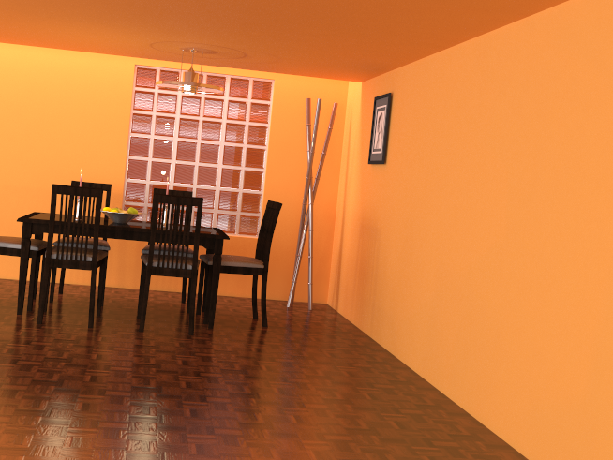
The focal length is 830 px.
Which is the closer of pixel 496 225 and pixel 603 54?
pixel 603 54

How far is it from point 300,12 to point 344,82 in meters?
2.79

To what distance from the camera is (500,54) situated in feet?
12.2

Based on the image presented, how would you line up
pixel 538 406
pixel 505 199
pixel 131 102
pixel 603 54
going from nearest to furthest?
pixel 603 54 → pixel 538 406 → pixel 505 199 → pixel 131 102

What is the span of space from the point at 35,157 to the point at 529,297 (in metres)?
4.14

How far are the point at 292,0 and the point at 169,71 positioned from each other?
295 cm

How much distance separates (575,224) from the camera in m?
2.98

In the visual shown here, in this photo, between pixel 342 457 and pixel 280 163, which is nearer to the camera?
pixel 342 457

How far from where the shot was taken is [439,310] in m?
4.21

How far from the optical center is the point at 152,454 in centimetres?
276

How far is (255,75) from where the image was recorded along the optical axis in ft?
21.0

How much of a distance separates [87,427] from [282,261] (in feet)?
12.0

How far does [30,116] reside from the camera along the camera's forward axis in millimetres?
6100

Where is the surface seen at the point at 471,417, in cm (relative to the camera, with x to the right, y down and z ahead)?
(71, 81, 370)

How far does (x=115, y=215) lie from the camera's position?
511 centimetres

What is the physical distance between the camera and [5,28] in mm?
4966

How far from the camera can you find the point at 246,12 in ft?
12.7

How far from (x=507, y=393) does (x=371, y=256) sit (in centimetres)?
218

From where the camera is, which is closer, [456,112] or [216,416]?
[216,416]

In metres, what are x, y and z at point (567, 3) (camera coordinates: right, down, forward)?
(0.97, -0.85, 3.15)

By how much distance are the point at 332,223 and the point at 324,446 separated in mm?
3640

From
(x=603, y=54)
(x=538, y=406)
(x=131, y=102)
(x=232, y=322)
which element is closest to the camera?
(x=603, y=54)

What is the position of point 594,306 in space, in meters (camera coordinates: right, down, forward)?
(0.94, 0.25, 2.82)
